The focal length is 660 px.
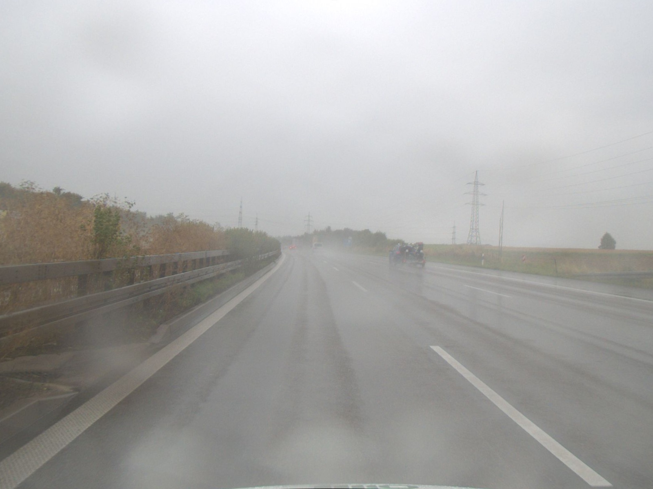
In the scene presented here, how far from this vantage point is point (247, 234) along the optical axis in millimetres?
31187

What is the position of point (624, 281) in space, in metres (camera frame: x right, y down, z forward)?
(13.42, 1.60, 29.55)

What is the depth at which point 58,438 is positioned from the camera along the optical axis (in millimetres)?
5183

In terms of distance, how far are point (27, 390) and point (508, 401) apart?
186 inches

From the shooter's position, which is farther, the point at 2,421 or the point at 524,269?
the point at 524,269

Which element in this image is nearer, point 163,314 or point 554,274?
point 163,314

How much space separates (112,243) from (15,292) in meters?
2.39

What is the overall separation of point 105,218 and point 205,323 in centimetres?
332

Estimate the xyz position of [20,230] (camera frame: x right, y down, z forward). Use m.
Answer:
(-4.33, -0.19, 9.36)

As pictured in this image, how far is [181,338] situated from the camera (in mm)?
10450

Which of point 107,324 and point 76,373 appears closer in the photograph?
point 76,373

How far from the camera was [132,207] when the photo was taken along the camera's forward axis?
40.0 feet

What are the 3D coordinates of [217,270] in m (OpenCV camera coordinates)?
(-3.10, 0.71, 18.86)

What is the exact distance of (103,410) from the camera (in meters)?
6.08

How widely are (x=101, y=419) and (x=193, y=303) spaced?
9074mm

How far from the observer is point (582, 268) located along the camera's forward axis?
114 feet

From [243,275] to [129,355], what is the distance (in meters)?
16.8

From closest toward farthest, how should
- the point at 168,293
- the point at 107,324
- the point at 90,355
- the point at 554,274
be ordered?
the point at 90,355, the point at 107,324, the point at 168,293, the point at 554,274

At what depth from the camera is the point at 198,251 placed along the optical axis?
794 inches

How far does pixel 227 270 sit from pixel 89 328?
8.99m

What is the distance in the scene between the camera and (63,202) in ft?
38.4

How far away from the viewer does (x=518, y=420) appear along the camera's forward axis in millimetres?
5849

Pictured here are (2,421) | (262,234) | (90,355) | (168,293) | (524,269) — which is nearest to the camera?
(2,421)
